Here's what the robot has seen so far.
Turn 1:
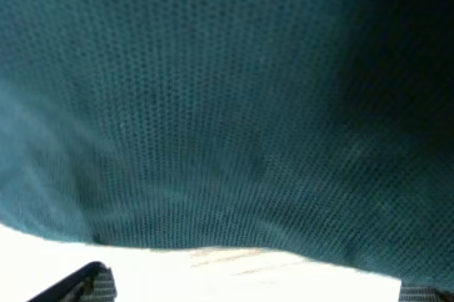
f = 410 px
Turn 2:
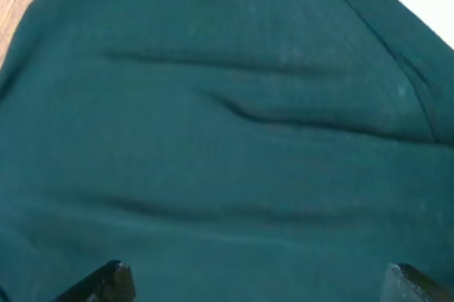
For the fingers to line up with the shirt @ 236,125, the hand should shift 15 mm left.
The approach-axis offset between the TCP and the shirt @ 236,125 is 195 mm.
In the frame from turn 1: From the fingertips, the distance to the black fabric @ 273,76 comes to 50 mm.
